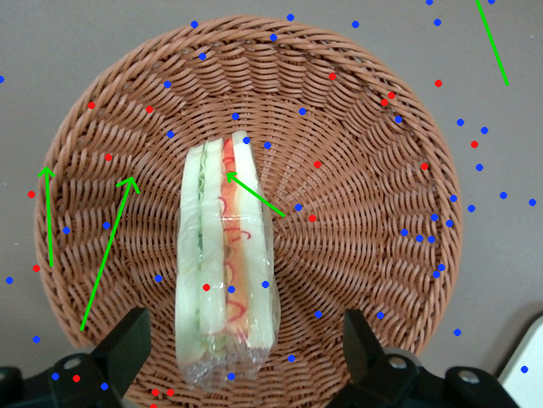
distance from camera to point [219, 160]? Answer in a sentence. The camera is separated from point [219, 160] by 208 mm.
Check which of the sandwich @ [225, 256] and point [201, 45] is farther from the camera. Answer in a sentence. Of the sandwich @ [225, 256] and point [201, 45], the one sitting further away is point [201, 45].
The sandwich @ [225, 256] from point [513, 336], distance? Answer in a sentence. The estimated distance from point [513, 336] to the sandwich @ [225, 256] is 294 mm.
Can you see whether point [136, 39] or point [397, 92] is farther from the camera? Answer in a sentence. From the camera's viewpoint, the farther of point [136, 39] and point [397, 92] is point [136, 39].
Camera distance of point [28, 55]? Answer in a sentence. In this image, the depth of point [28, 55] is roughly 258 mm.
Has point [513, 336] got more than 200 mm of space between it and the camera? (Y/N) Y
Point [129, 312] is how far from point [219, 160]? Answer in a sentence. The estimated distance from point [129, 312] to point [219, 160] is 105 mm.
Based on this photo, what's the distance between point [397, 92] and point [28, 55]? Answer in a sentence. A string stretched from point [397, 92] to point [28, 55] would measure 280 mm.
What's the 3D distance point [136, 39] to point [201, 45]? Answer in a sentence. A string stretched from point [136, 39] to point [201, 45] would measure 82 mm.
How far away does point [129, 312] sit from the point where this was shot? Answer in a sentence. Looking through the camera, point [129, 312] is about 141 mm away.
